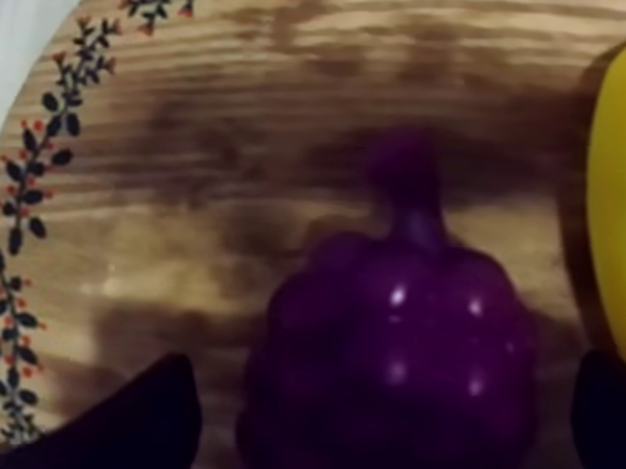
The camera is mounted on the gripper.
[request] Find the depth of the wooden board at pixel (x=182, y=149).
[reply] It's about 6.6 inches away.
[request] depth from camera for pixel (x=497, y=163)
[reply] Approximately 6.1 inches.
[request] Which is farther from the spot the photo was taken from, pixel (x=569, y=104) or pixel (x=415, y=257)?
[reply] Farther: pixel (x=569, y=104)
